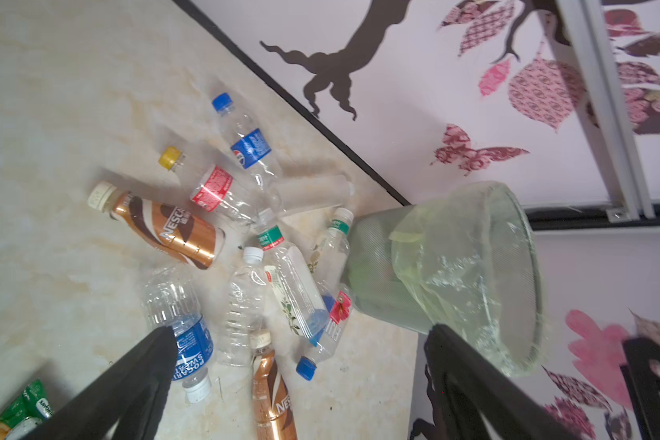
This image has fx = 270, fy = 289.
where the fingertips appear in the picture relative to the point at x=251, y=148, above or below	below
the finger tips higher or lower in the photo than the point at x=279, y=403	higher
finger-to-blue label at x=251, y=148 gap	0.355 m
